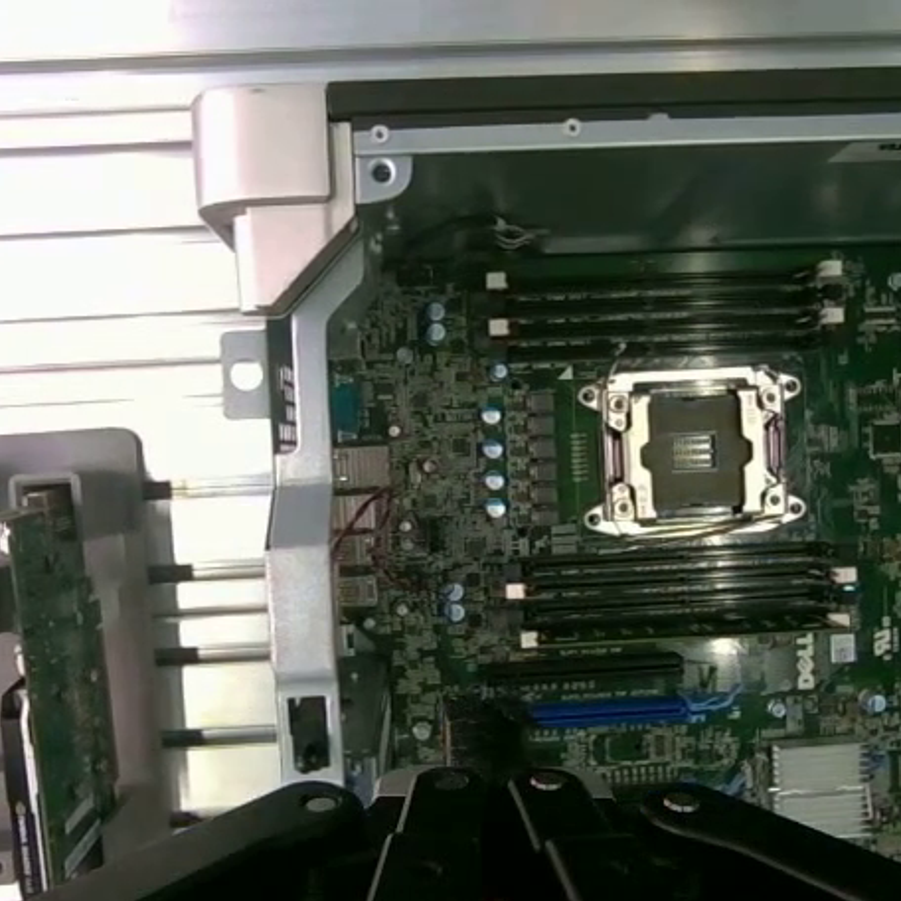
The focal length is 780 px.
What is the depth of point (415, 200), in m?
0.247
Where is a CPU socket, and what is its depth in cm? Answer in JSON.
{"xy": [694, 435], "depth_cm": 35.0}
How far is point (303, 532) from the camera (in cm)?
20.3
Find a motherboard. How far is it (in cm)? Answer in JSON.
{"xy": [662, 502], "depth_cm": 35.0}
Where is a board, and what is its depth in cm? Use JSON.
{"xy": [870, 692], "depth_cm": 35.8}
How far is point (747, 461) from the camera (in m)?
0.351
